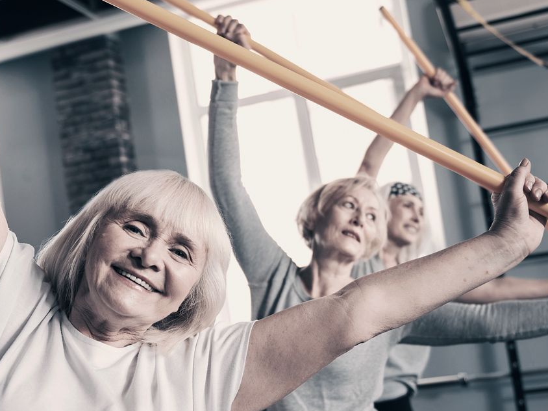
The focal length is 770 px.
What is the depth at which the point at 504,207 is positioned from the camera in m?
1.04

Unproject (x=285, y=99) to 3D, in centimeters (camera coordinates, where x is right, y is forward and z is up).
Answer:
(7, 497, 68)

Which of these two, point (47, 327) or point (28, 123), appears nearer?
point (47, 327)

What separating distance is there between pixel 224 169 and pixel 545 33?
312 centimetres

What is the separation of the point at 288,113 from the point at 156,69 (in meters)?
0.93

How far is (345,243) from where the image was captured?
6.08 ft

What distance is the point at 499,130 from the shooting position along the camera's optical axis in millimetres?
4235

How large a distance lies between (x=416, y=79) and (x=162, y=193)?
3.75m

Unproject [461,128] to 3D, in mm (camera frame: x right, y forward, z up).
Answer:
(1061, 4413, 436)

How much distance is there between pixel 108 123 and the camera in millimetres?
4945

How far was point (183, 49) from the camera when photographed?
508 cm

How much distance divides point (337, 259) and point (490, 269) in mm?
894

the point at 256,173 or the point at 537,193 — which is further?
the point at 256,173

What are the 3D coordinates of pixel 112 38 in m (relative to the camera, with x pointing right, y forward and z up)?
(-1.07, 5.07, 1.10)

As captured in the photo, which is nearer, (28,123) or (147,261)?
(147,261)

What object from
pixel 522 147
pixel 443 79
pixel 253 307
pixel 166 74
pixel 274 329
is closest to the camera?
pixel 274 329

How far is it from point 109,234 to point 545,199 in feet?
1.98

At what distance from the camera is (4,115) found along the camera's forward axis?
211 inches

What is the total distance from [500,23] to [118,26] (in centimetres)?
243

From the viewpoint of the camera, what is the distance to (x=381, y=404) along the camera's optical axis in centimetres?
238

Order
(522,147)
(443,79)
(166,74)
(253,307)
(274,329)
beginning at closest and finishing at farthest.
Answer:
1. (274,329)
2. (253,307)
3. (443,79)
4. (522,147)
5. (166,74)

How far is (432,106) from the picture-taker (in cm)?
443

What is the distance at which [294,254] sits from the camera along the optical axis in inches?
193
